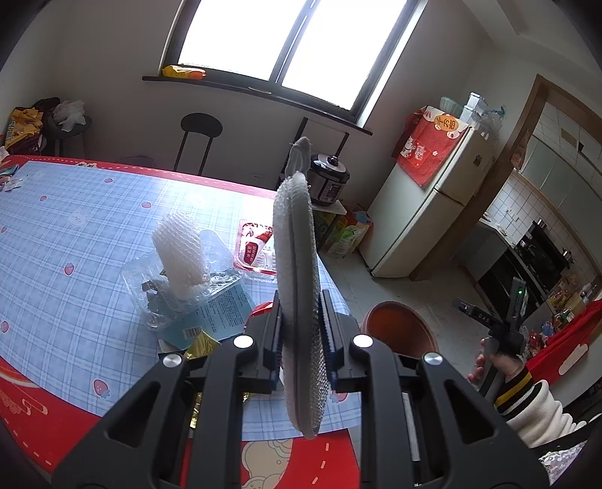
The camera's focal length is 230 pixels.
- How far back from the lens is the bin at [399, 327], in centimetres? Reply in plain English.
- The camera is 60.3 cm from the bin at [399, 327].
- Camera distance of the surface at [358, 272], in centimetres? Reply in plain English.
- About 179.2 cm.
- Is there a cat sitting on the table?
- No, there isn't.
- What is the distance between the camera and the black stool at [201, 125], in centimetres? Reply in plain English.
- Its depth is about 102.0 cm.
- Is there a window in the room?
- Yes, there is a bright window on the back wall.
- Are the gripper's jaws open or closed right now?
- They are closed around a white, bubbly-textured wrapped item.
